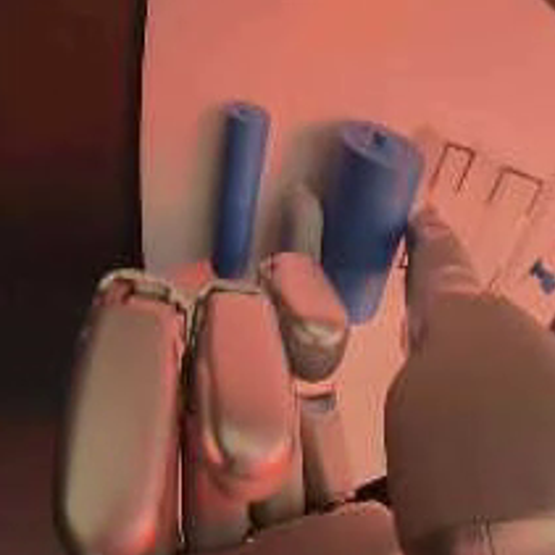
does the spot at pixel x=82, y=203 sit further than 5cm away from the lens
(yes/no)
Yes.
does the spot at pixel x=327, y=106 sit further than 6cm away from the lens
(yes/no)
Yes.
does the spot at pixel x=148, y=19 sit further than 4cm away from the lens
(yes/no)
Yes.
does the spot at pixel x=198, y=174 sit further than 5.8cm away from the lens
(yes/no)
Yes.
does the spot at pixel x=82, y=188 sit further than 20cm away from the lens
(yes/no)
No.
